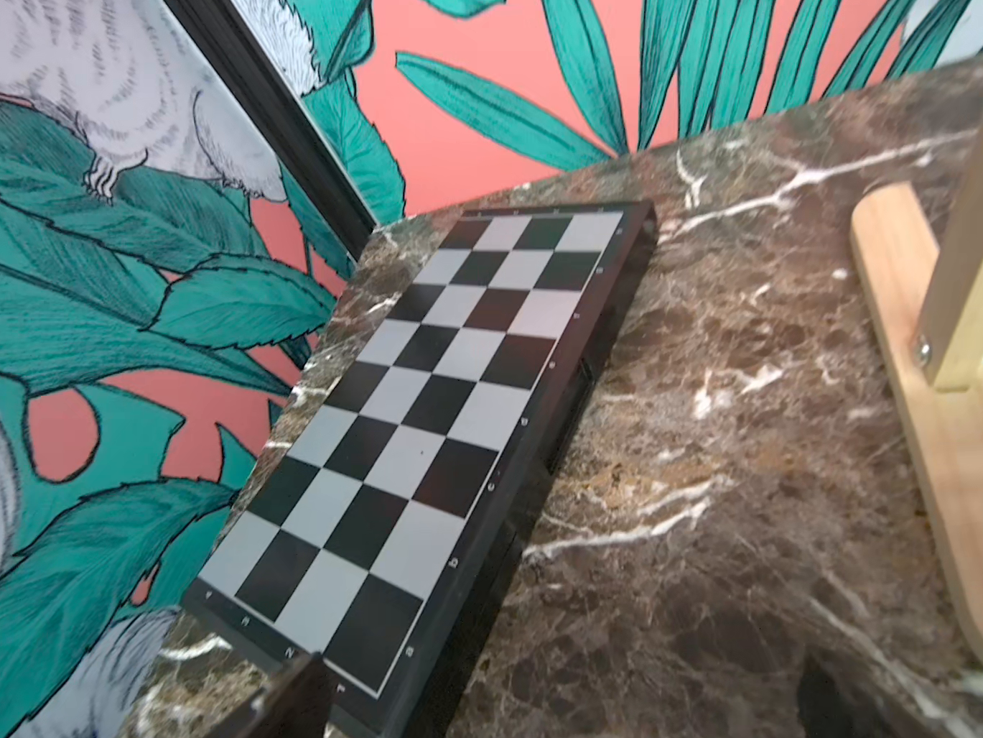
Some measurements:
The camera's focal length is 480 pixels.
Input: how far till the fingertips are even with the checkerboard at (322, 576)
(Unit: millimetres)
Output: The fingertips would draw even with the checkerboard at (322, 576) after a forward move of 90 millimetres.
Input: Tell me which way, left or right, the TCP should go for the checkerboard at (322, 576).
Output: To bring the tool in line with the checkerboard at (322, 576), nudge it left.
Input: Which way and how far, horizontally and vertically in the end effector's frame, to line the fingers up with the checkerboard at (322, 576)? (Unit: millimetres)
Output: To center the checkerboard at (322, 576) on the tool axis, the gripper moves 100 millimetres left and 68 millimetres down.
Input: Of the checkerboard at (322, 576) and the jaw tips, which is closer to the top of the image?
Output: The checkerboard at (322, 576) is closer to the top edge than the jaw tips.
